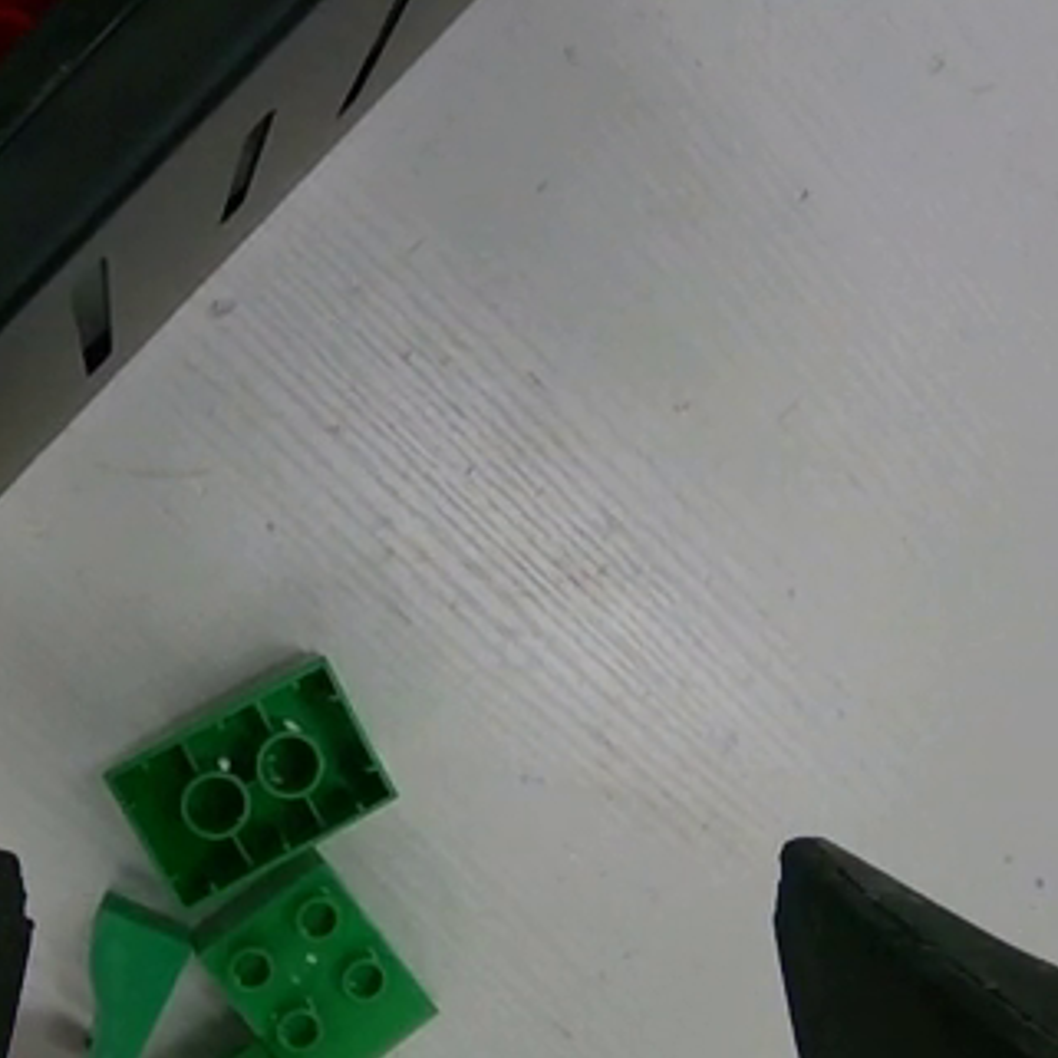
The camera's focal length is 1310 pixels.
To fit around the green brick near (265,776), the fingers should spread 4.7 cm.
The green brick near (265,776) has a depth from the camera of 25.4 cm.
